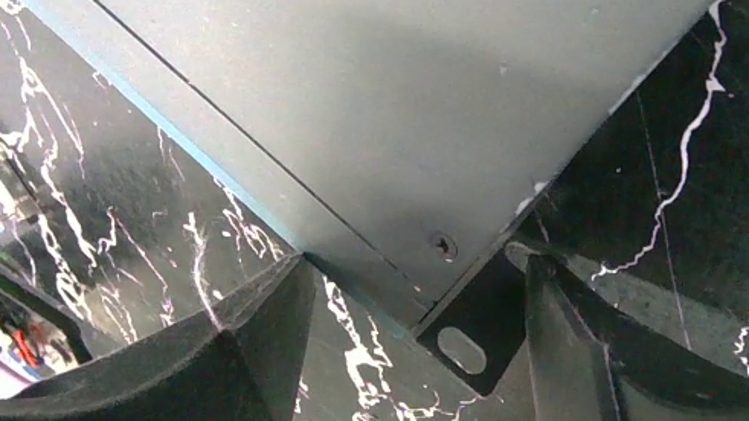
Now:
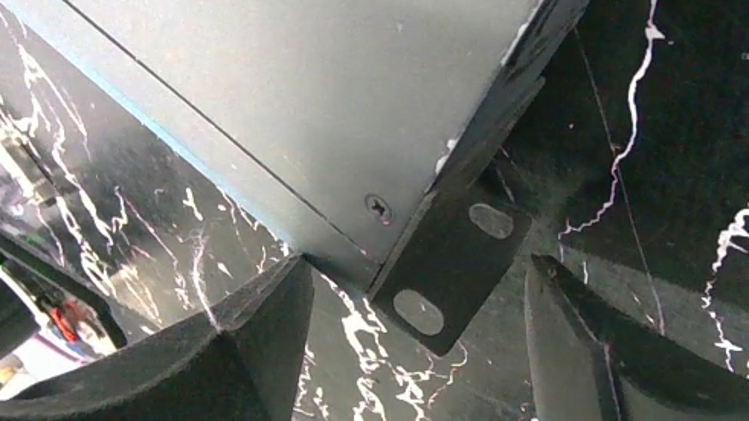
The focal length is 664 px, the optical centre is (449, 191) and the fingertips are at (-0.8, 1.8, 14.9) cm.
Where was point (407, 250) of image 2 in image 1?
[465, 290]
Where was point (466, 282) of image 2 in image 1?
[511, 325]
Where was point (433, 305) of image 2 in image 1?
[476, 345]
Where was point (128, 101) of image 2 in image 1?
[166, 120]
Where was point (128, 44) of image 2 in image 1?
[179, 64]
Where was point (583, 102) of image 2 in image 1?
[633, 148]
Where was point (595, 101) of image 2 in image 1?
[646, 147]
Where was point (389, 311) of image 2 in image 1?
[433, 348]
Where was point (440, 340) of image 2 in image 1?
[483, 380]
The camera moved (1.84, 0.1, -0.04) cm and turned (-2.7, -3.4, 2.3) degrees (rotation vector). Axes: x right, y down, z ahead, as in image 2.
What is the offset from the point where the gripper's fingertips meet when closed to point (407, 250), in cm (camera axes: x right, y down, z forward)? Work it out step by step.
Match in image 1: (465, 290)
Lens distortion: small
Corrected for the turn = (465, 290) rotated by (2.7, 3.4, -2.3) degrees = (508, 257)
Shift in x = 508 - 407 = 101 px
Pixels from centre = 508 - 449 = 59 px
Depth = (focal length * move right - pixels from centre * move ahead) / shift = (664 * 1.84 - 59 * (-0.04)) / 101 = (1221.76 - (-2.36)) / 101 = 1224.12 / 101 = 12.1 cm
Right of the camera = (x - centre x) * depth / focal length = (407 - 449) * 12.1 / 664 = -0.8 cm
Down from the camera = (y - centre y) * depth / focal length = (250 - 191) * 12.1 / 664 = 1.1 cm
From the fingertips = (right, down, depth) - fingertips = (-0.8, 1.1, 12.1) - (-0.8, 1.8, 14.9) = (0.0, -0.7, -2.8) cm
Between the fingers? no
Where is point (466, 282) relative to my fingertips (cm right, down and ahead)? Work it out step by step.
Match in image 1: (511, 325)
Lens distortion: small
Corrected for the turn = (511, 325) rotated by (2.7, 3.4, -2.3) degrees = (555, 290)
Shift in x = 555 - 466 = 89 px
Pixels from centre = 555 - 449 = 106 px
Depth = (focal length * move right - pixels from centre * move ahead) / shift = (664 * 1.84 - 106 * (-0.04)) / 89 = (1221.76 - (-4.24)) / 89 = 1226 / 89 = 13.8 cm
Right of the camera = (x - centre x) * depth / focal length = (466 - 449) * 13.8 / 664 = 0.4 cm
Down from the camera = (y - centre y) * depth / focal length = (282 - 191) * 13.8 / 664 = 1.9 cm
From the fingertips = (right, down, depth) - fingertips = (0.4, 1.9, 13.8) - (-0.8, 1.8, 14.9) = (1.2, 0.1, -1.1) cm
Between the fingers? yes
